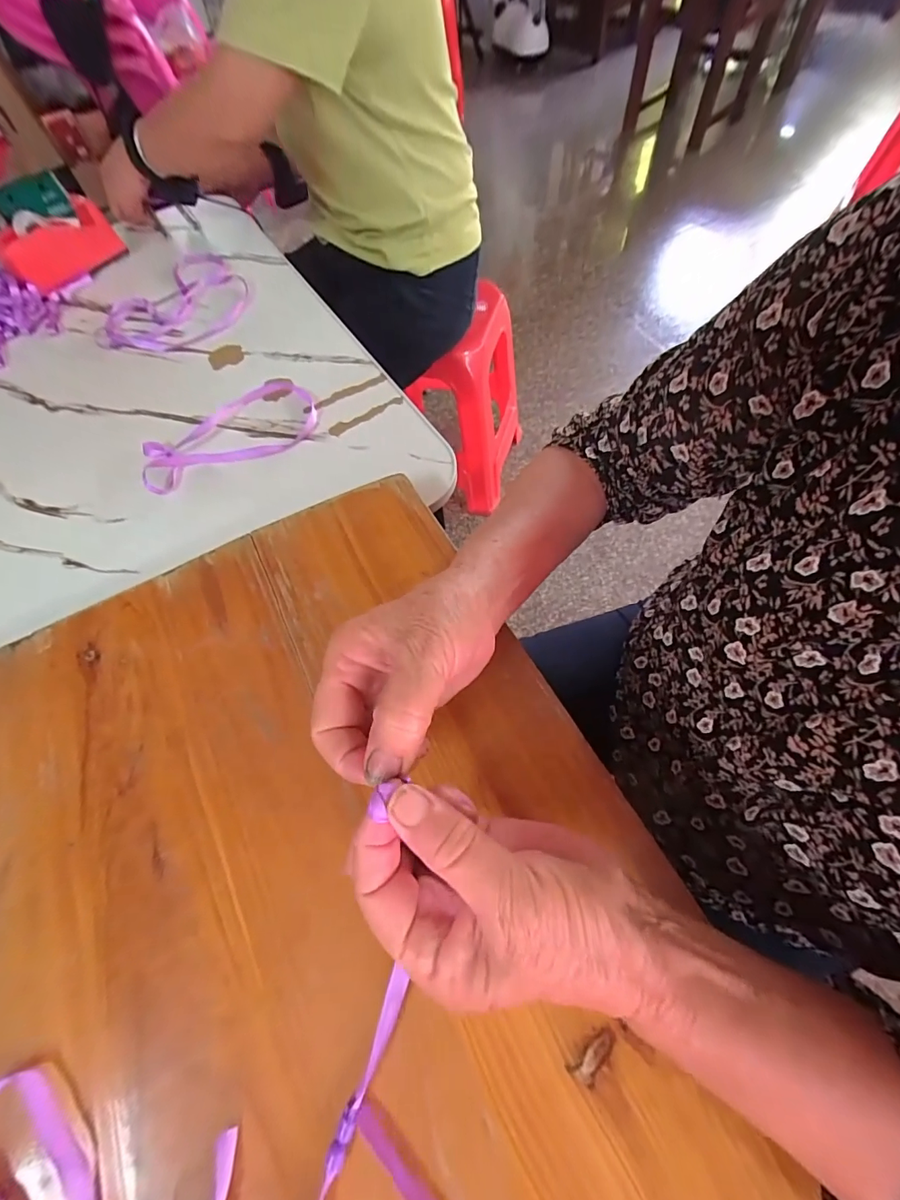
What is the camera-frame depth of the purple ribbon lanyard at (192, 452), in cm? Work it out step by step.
Opposite edges: (143, 482), (313, 398)
Real size parallel to the image plane ≈ 20.5 cm
Apparent size = √((313 − 143)² + (482 − 398)²) = 190 px
Focal length ≈ 450 px
Distance = focal length × real size / apparent size = 450 × 20.5 / 190 = 48.6 cm
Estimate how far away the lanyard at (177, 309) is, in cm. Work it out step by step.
Opposite edges: (105, 346), (230, 266)
Real size parallel to the image plane ≈ 20.2 cm
Apparent size = √((230 − 105)² + (346 − 266)²) = 148 px
Distance = focal length × real size / apparent size = 450 × 20.2 / 148 = 61.4 cm
